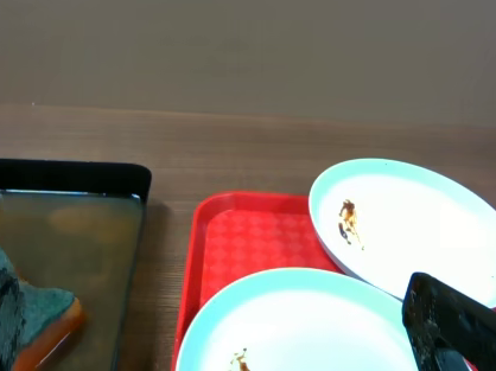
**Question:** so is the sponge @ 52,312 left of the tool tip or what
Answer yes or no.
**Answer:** Yes.

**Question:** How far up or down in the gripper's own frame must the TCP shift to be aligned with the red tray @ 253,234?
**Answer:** 6.0 inches down.

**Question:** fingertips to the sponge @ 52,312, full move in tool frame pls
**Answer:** 4.0 inches left, then 4.9 inches down, then 4.2 inches forward.

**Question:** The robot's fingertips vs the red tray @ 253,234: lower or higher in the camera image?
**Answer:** Lower.

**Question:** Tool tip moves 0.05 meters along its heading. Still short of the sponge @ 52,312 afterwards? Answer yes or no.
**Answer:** Yes.

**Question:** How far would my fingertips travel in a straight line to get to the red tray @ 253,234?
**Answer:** About 10.8 inches.

